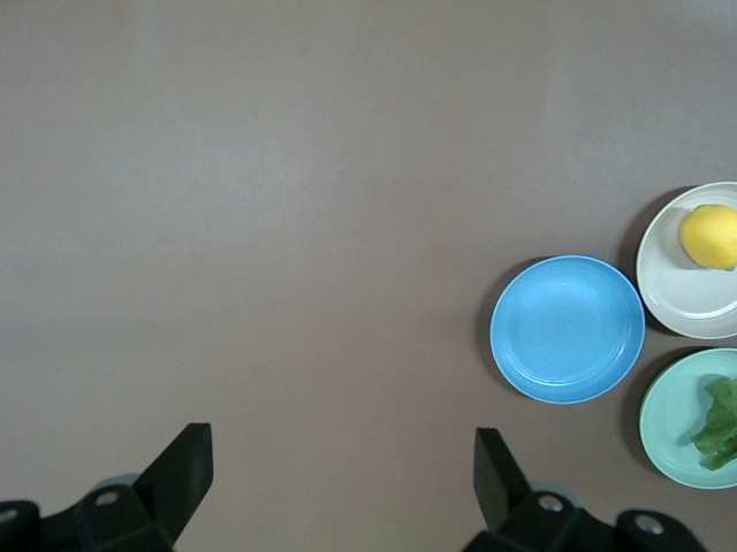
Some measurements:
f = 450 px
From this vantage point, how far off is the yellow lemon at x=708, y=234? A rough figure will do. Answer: 499 millimetres
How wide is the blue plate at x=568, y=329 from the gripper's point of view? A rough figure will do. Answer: 190 millimetres
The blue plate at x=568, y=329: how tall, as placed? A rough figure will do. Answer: 31 millimetres
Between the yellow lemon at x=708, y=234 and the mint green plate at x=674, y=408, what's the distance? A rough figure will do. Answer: 231 millimetres
